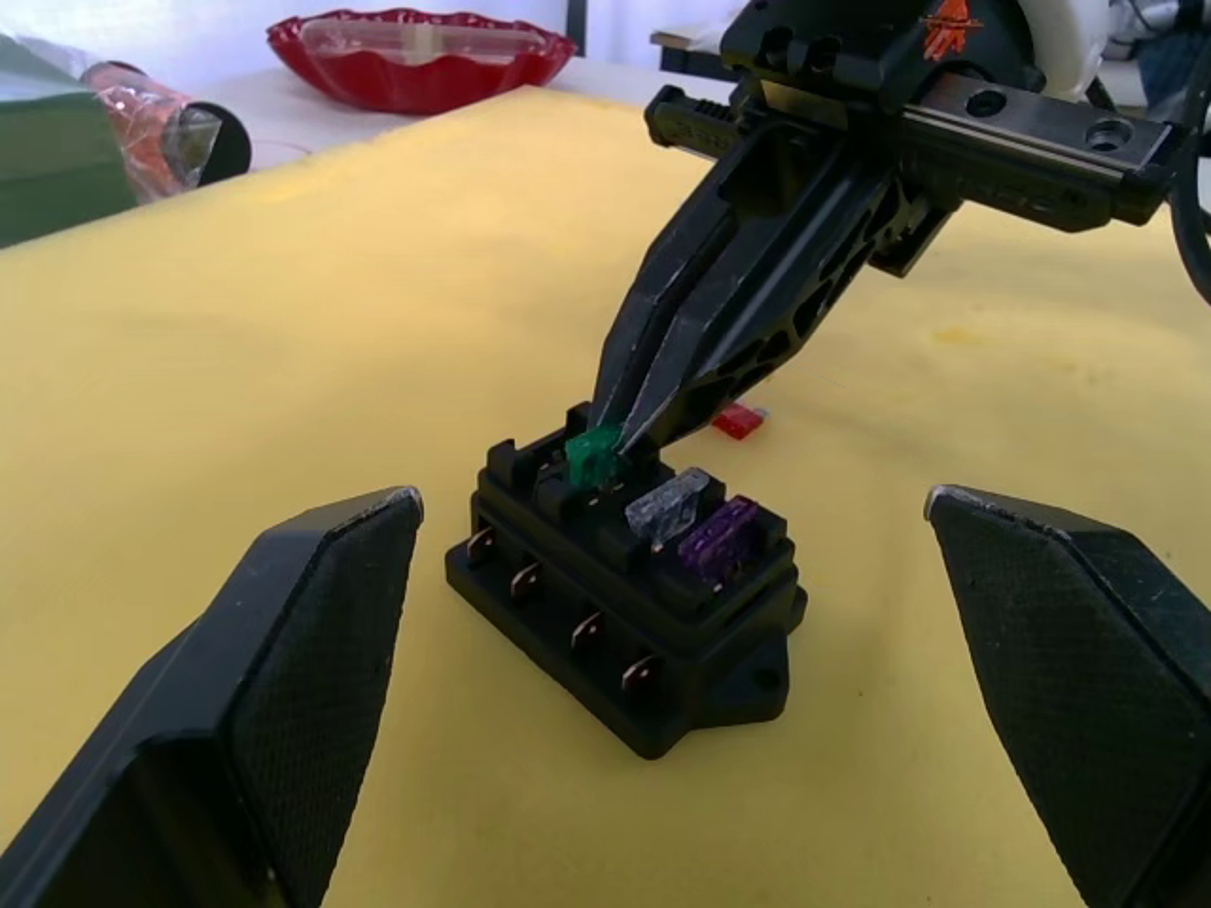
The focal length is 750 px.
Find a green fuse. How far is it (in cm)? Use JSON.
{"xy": [595, 462], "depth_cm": 14.9}
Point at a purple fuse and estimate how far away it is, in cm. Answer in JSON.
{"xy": [721, 543], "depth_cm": 13.9}
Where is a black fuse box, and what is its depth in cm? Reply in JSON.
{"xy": [666, 653], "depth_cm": 13.6}
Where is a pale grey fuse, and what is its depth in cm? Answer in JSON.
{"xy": [666, 511], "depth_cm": 14.1}
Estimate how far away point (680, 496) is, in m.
0.143
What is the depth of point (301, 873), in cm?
6.5
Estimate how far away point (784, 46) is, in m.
0.143
